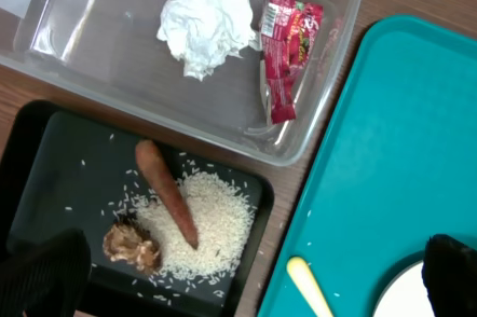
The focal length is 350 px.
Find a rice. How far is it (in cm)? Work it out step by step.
Location: (219, 208)
Opposite edges: (181, 183), (219, 276)
Apparent span = sqrt((219 - 181)**2 + (276 - 183)**2) = 100 px
Physical span ~ 11.0 cm
Depth = focal length * physical span / apparent span = 350 * 11.0 / 100 = 38.5 cm
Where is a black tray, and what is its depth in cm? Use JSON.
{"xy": [44, 182], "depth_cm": 38.1}
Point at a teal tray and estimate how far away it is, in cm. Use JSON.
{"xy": [462, 149], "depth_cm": 39.7}
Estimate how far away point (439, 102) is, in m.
0.397
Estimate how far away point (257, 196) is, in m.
0.388
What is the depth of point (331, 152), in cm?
39.3
